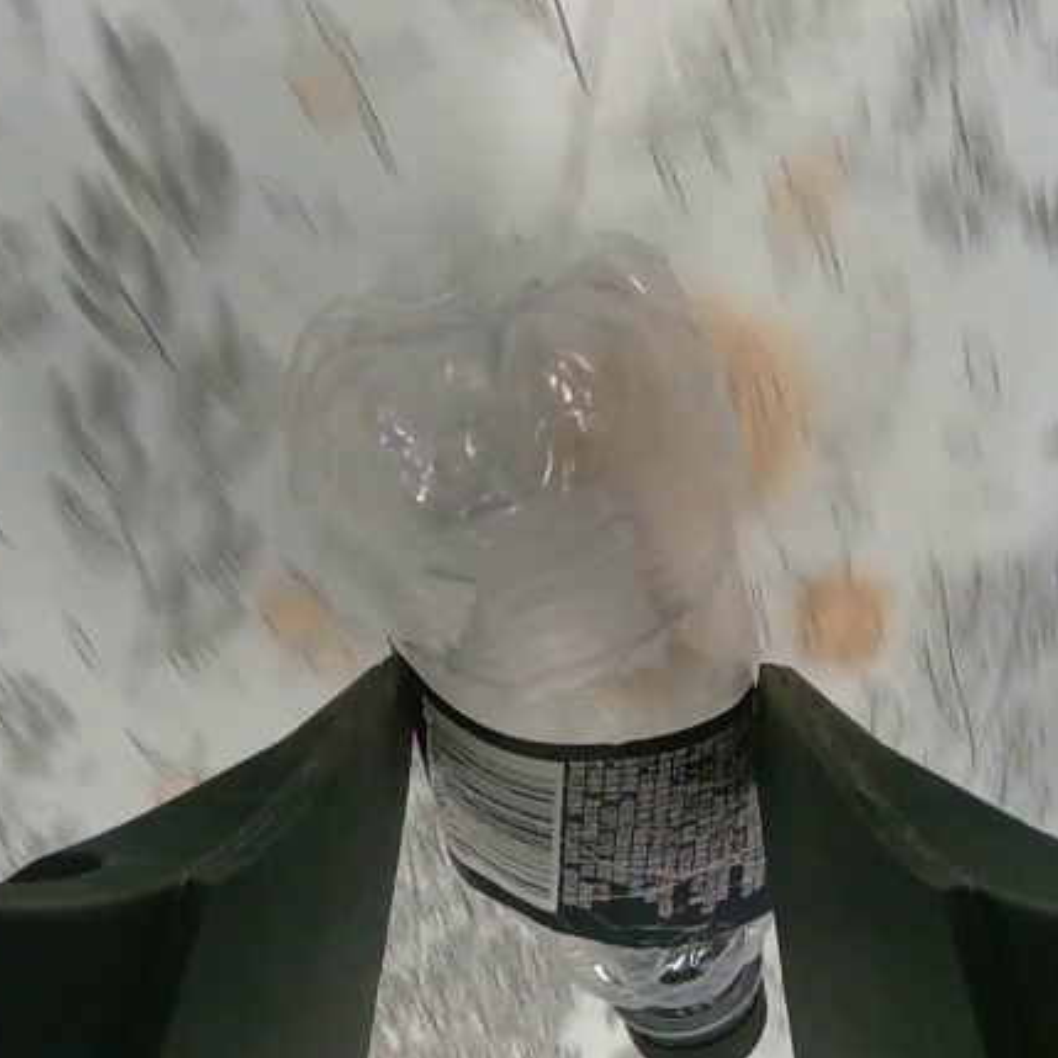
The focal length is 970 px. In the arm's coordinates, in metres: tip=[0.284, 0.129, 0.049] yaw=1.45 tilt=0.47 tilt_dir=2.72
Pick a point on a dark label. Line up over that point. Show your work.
Dark label: pixel (620, 844)
Going straight down, the gripper lands at: (586, 685)
Gap right in the picture ≈ 0.002 m
Gap up in the picture ≈ -0.015 m
Picture right, in the arm's axes = (cos(yaw), sin(yaw)) = (cos(1.45), sin(1.45)) = (0.121, 0.993)
Picture up, in the arm's axes = (-sin(yaw), cos(yaw)) = (-0.993, 0.121)
Move = gap right × picture right + gap up × picture up = 0.002 × (0.121, 0.993) + (-0.015) × (-0.993, 0.121) = (0.015, 0.000) m
Goal = tip + move = (0.284, 0.129) + (0.015, 0.000) = (0.299, 0.129) m
Distance to move = √(0.015² + 0.000²) = 0.015 m
Lined up before moving (within 0.02 m)? 0.015 < 0.02, so yes
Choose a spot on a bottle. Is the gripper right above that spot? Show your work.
Bottle: pixel (521, 462)
Going straight down, the gripper lands at: (586, 685)
Gap right in the picture ≈ -0.009 m
Gap up in the picture ≈ 0.038 m
Picture right, in the arm's axes = (cos(yaw), sin(yaw)) = (cos(1.45), sin(1.45)) = (0.121, 0.993)
Picture up, in the arm's axes = (-sin(yaw), cos(yaw)) = (-0.993, 0.121)
Move = gap right × picture right + gap up × picture up = -0.009 × (0.121, 0.993) + 0.038 × (-0.993, 0.121) = (-0.039, -0.004) m
Goal = tip + move = (0.284, 0.129) + (-0.039, -0.004) = (0.245, 0.125) m
Distance to move = √((-0.039)² + (-0.004)²) = 0.039 m
Lined up (within 0.02 m)? 0.039 ≥ 0.02, so no
